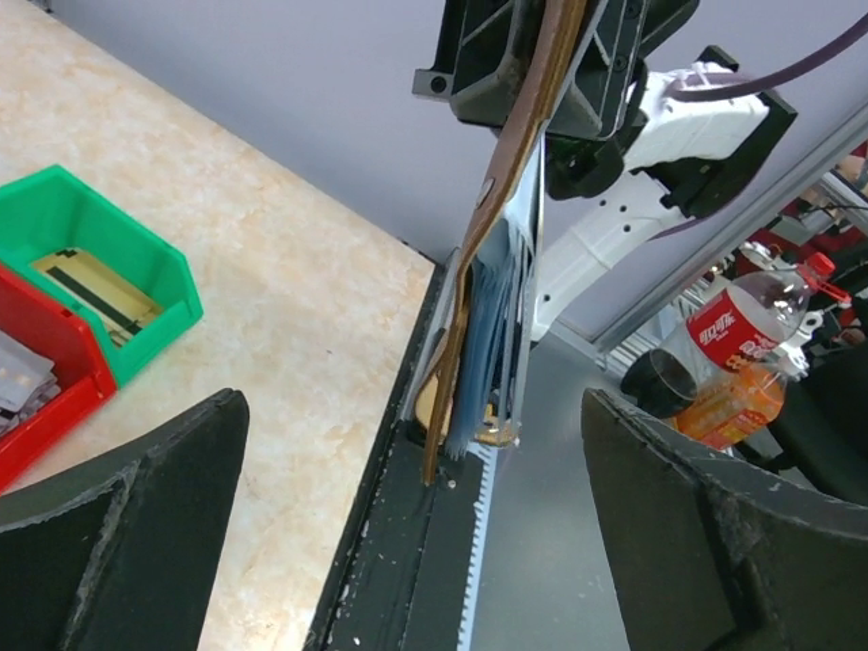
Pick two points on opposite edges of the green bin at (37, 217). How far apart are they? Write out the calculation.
True span ≈ 18.5 cm
Edge pixels: (5, 185), (173, 339)
Apparent span = √((173 − 5)² + (339 − 185)²) = 228 px
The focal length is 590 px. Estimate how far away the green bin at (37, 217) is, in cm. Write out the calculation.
Depth = focal length × true span / apparent span = 590 × 18.5 / 228 = 47.9 cm
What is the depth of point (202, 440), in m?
0.12
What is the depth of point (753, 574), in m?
0.07
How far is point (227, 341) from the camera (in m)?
0.60
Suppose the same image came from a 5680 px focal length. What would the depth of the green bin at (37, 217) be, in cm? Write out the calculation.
Depth = focal length × true span / apparent span = 5680 × 18.5 / 228 = 460.9 cm
